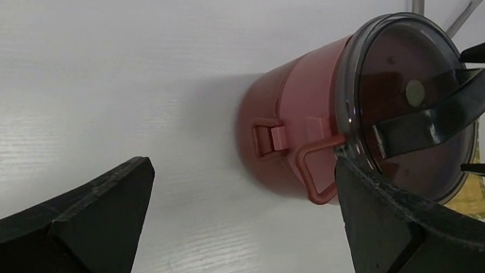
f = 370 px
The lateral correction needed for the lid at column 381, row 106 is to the right.
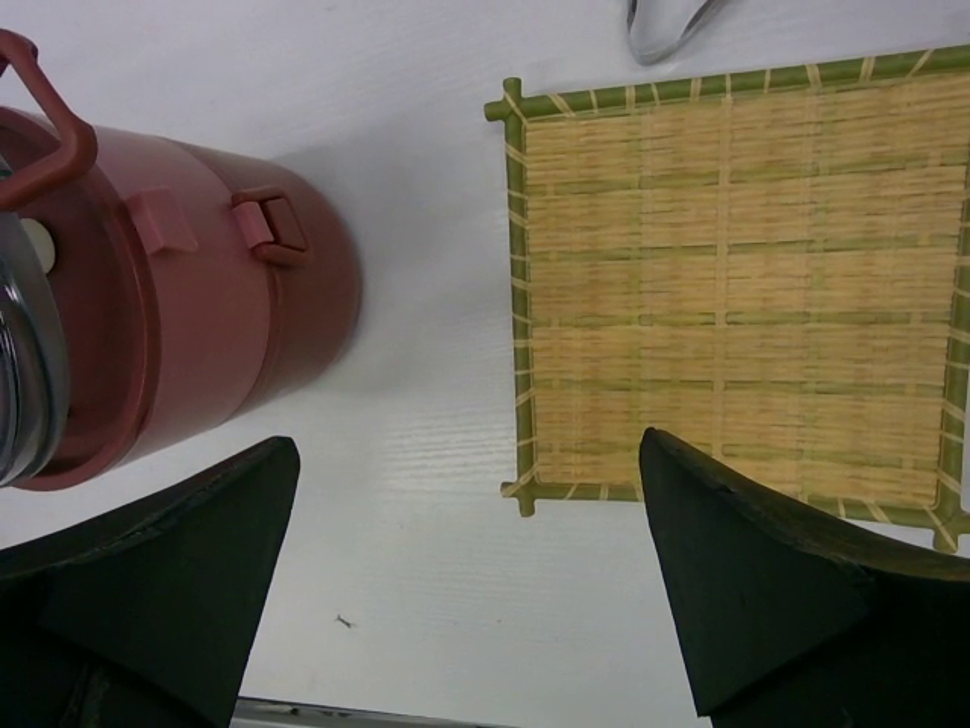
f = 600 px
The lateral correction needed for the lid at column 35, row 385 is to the left.
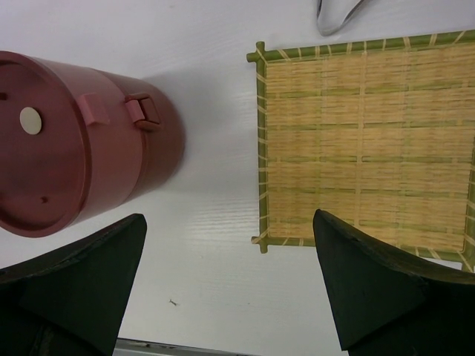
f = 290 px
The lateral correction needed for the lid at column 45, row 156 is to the left.
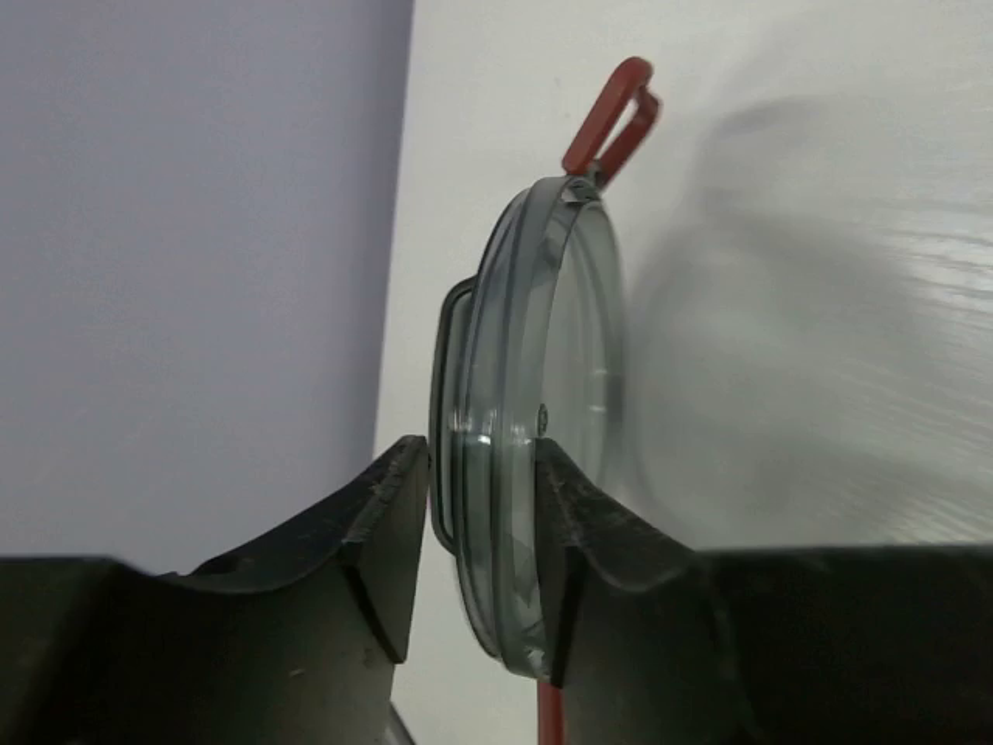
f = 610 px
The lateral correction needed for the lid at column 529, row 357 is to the right.
